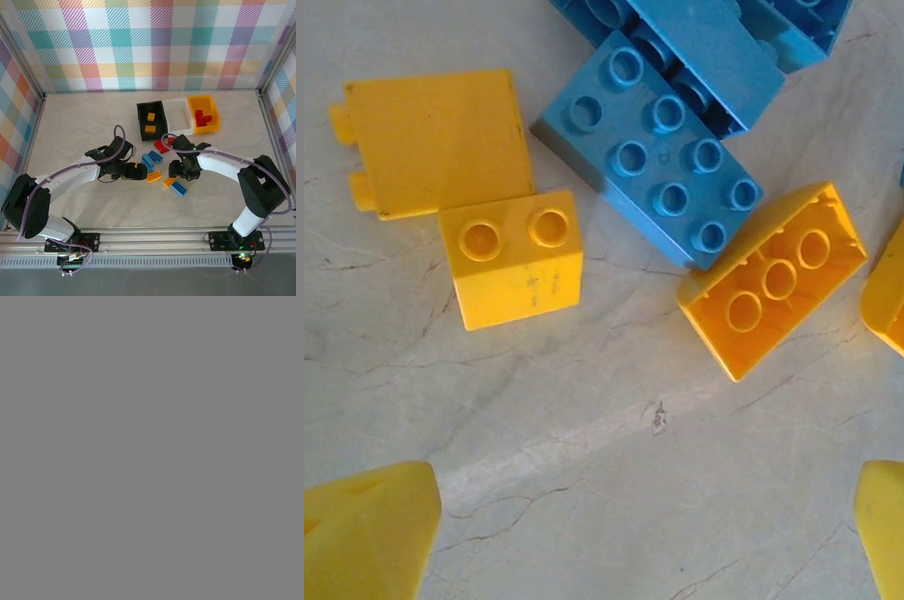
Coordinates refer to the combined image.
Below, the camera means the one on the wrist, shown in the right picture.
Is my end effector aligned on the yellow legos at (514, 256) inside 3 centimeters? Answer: No.
